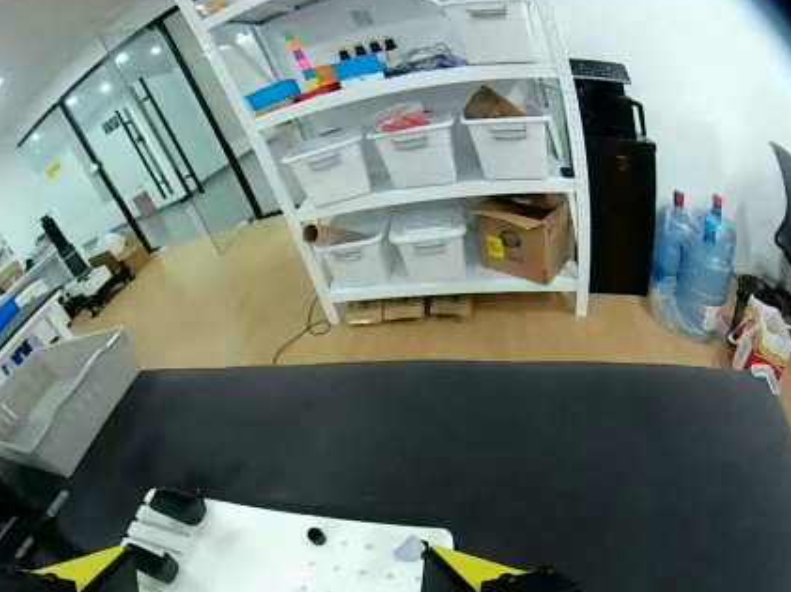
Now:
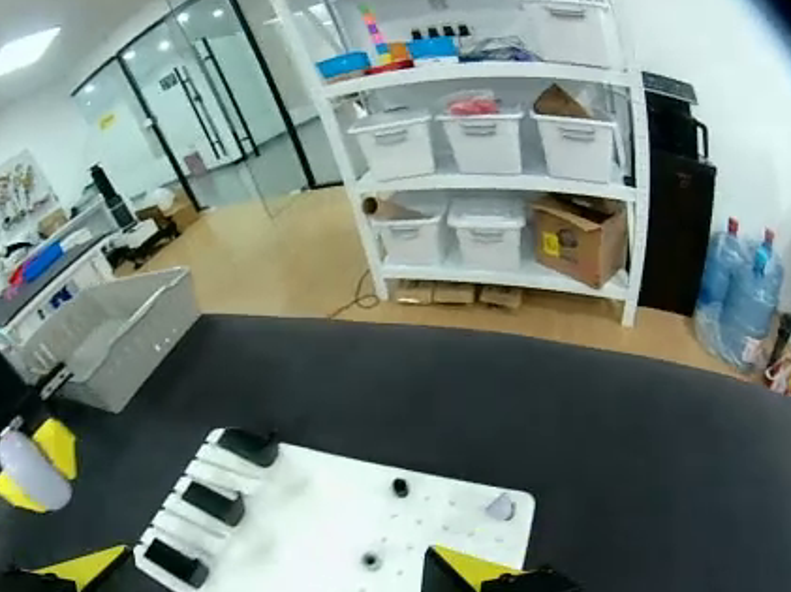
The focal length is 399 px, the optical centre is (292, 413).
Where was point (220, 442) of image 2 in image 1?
[152, 503]
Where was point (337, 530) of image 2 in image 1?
[262, 580]
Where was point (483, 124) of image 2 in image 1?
[414, 138]
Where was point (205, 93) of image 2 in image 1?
[147, 133]
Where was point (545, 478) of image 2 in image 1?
[466, 510]
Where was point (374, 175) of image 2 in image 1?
[312, 202]
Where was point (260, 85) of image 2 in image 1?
[199, 120]
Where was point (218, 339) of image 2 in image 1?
[155, 398]
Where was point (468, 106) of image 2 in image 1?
[398, 121]
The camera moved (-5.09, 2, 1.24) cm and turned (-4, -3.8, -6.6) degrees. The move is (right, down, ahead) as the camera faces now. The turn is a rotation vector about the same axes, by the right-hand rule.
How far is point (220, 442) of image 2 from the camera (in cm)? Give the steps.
Match in image 1: (152, 503)
Lens distortion: too large to triangulate
Depth ≈ 34.5 cm
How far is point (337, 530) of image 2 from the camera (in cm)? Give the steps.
Match in image 1: (262, 580)
Lens distortion: too large to triangulate
Depth ≈ 28.0 cm
